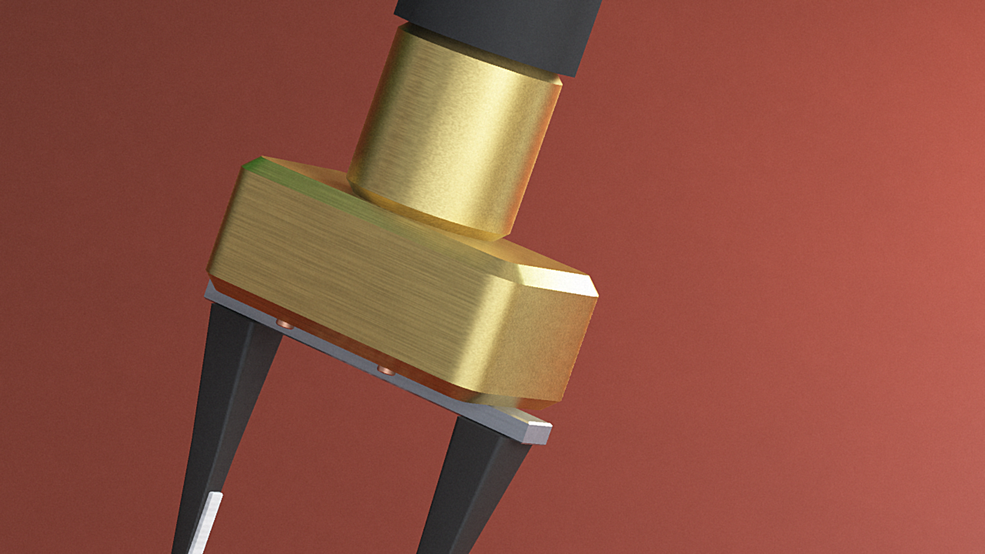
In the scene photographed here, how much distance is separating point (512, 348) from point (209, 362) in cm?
9.8

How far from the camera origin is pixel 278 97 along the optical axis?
171.3 centimetres

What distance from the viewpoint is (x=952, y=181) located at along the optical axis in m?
1.746

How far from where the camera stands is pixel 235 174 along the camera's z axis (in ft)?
5.443

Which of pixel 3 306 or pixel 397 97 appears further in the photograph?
pixel 3 306

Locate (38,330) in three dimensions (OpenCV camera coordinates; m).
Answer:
(-0.197, 0.023, 1.547)

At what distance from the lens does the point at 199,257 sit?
1606 millimetres

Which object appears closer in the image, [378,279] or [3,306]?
[378,279]

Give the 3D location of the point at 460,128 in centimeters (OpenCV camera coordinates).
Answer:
(-0.8, -3.7, 90.2)

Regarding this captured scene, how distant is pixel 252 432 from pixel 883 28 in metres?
0.489

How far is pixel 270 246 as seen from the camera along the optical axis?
0.920 meters

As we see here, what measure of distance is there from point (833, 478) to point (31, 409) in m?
0.347

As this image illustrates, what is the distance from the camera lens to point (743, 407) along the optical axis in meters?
1.582

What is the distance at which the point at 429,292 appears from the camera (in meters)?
0.894

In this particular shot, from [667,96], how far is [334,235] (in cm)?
86.9

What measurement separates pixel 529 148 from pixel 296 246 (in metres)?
0.065

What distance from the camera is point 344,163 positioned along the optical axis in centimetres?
167.9

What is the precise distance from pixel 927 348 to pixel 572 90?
0.236 meters

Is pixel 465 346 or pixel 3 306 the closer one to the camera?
pixel 465 346

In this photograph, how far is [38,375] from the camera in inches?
59.97

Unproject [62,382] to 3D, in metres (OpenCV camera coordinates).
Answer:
(-0.183, 0.045, 1.523)
